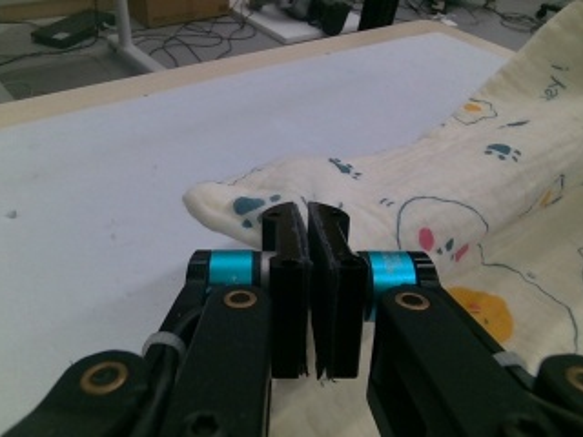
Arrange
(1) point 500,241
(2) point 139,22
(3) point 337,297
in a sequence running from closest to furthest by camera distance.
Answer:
(3) point 337,297 → (1) point 500,241 → (2) point 139,22

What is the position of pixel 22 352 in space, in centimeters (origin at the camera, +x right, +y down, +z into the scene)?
(-11.0, 5.5, 15.4)

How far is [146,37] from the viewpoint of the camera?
198.5 centimetres

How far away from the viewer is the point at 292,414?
0.154 m

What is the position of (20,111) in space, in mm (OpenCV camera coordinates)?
(-200, -79, 276)

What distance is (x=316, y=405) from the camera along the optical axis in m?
0.157

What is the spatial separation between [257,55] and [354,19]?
2258mm

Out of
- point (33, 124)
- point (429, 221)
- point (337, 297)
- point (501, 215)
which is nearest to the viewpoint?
point (337, 297)

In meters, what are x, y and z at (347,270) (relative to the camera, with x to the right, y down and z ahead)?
(0.011, 0.010, 0.077)

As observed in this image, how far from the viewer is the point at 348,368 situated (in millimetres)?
81

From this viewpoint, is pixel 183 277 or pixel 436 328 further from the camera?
pixel 183 277

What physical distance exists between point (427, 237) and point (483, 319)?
0.073 metres

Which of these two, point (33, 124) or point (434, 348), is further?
point (33, 124)

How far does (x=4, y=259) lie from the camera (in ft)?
0.603

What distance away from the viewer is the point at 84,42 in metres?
1.846

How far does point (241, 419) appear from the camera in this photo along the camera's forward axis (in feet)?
0.153

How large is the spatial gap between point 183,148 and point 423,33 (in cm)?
39.3

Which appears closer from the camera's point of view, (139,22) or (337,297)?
(337,297)

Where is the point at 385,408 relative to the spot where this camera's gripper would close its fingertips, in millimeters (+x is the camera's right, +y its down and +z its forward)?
(16, 27, -41)

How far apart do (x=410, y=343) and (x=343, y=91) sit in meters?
0.327

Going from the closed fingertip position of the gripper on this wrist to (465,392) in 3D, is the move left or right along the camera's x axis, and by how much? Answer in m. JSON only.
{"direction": "right", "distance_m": 0.021}

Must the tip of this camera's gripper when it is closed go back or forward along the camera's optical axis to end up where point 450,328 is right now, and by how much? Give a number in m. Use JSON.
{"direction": "back", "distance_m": 0.049}

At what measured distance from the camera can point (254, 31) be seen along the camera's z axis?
7.260 ft

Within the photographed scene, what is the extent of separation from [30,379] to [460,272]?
208 millimetres

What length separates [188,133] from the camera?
0.924 feet

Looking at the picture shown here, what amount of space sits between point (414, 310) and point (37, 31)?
2.299 metres

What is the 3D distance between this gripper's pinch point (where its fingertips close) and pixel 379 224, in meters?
0.045
